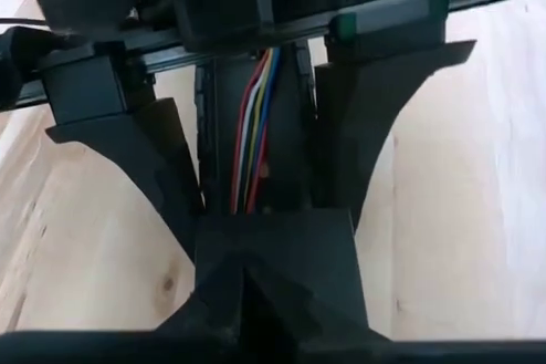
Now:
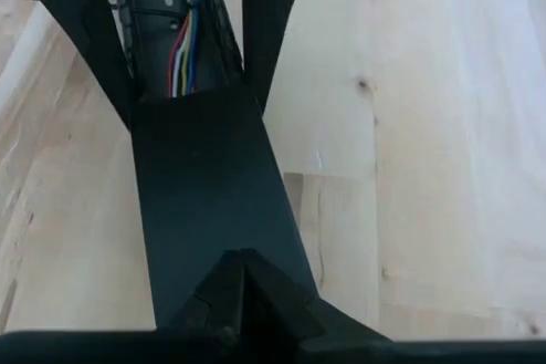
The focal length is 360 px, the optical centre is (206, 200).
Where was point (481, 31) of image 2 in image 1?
[519, 48]
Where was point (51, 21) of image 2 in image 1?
hidden
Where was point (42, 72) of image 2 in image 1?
hidden
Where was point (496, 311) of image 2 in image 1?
hidden
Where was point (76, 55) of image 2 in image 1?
hidden
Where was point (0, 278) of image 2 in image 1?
[10, 290]
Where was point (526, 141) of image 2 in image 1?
out of view
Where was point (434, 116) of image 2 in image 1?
[463, 139]
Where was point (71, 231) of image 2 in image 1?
[80, 247]
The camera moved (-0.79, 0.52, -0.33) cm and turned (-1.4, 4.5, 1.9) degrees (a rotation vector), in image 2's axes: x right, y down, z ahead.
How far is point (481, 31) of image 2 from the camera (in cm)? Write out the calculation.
Match in image 1: (519, 48)
Lens distortion: small
Corrected for the turn = (519, 48) rotated by (1.4, -4.5, -1.9) degrees = (470, 38)
Parallax in x = 470 - 481 = -11 px
Pixels from centre = 470 - 206 = 264 px
Depth = (focal length * move right - pixels from centre * move ahead) / parallax = (360 * (-0.79) - 264 * (-0.33)) / (-11) = (-284.4 - (-87.12)) / (-11) = -197.28 / (-11) = 17.9 cm
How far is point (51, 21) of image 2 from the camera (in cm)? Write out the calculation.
Match in image 1: hidden, so can't triangulate
Depth: about 21.2 cm
